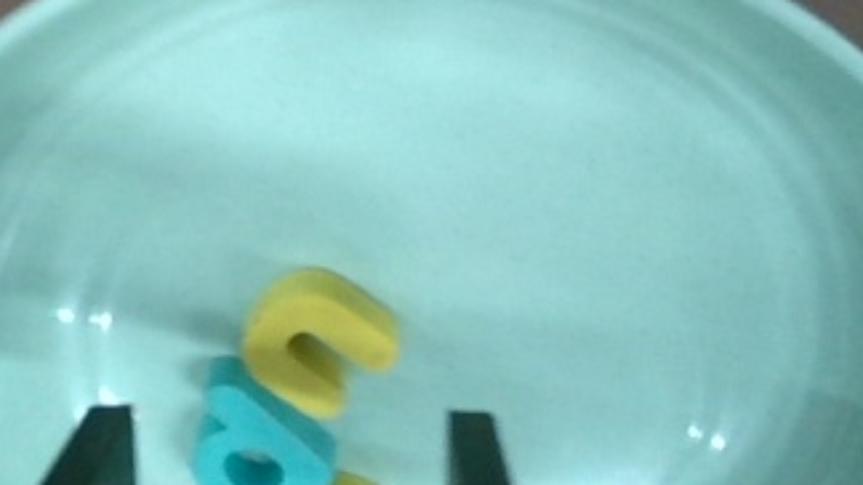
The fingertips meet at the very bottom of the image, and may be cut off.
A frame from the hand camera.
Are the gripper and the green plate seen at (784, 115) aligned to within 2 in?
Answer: no
